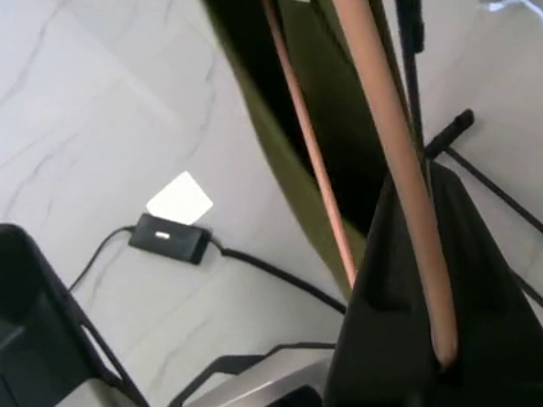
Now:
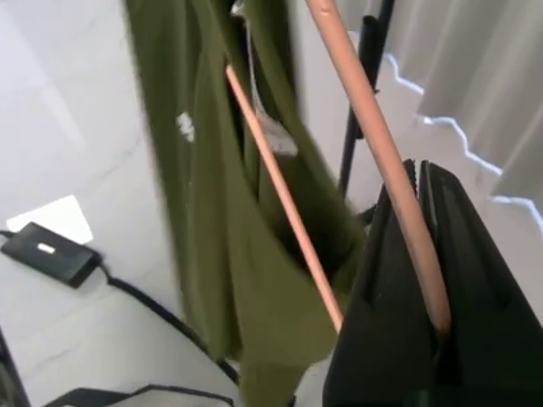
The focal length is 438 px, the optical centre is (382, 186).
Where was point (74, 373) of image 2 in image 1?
[215, 341]
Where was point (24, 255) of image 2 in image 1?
[148, 244]
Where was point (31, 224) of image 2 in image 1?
[144, 215]
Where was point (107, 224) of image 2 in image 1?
[205, 201]
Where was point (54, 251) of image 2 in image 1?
[169, 236]
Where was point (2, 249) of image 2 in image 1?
[130, 243]
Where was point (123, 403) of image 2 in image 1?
[258, 366]
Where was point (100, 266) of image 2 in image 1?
[211, 241]
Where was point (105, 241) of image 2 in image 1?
[209, 217]
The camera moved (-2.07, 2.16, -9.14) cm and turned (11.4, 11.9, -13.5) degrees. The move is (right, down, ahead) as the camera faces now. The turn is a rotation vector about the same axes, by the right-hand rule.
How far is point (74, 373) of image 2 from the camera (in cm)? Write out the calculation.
Match in image 1: (215, 341)
Lens distortion: too large to triangulate
Depth by eye ≈ 100.4 cm
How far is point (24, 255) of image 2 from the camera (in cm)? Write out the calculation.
Match in image 1: (148, 244)
Lens distortion: too large to triangulate
Depth by eye ≈ 111.4 cm
